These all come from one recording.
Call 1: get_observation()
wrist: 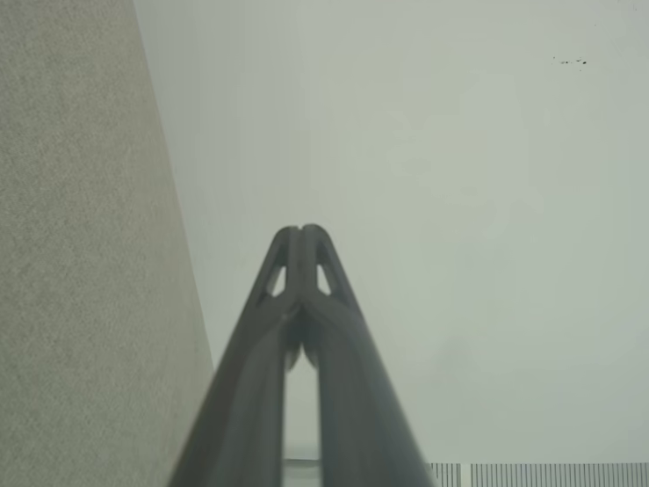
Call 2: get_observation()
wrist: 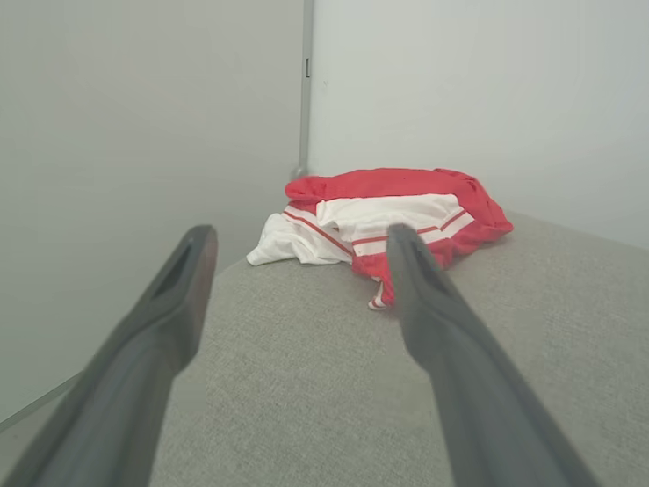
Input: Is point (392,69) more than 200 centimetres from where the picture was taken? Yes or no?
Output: No
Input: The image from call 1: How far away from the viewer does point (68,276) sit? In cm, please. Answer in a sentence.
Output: The camera is 22.1 centimetres from point (68,276).
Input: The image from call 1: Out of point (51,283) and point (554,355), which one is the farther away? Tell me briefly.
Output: Looks like point (554,355).
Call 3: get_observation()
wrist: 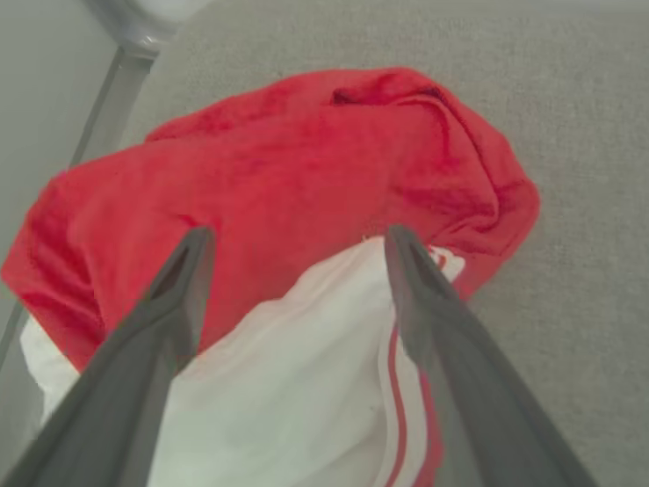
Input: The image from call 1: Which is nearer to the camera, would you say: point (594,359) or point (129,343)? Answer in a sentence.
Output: Point (129,343) is nearer.
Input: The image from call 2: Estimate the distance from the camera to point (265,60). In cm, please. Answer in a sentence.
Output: It's roughly 72.5 centimetres from the lens.
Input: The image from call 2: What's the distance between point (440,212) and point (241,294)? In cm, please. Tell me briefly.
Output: 20.7 centimetres or so.
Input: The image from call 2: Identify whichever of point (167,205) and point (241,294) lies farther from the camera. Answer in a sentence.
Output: That would be point (167,205).
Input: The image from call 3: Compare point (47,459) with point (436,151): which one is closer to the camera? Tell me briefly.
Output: Looks like point (47,459).
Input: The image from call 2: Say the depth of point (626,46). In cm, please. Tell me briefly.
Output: Depth: 56.6 centimetres.
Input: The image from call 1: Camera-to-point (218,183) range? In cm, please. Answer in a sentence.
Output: It's about 70.0 centimetres away.
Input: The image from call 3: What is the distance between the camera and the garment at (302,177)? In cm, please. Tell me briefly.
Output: 17.5 centimetres or so.
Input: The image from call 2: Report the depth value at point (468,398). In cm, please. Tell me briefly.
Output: 6.5 centimetres or so.
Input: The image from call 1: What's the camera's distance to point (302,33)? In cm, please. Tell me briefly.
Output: Roughly 54.4 centimetres.
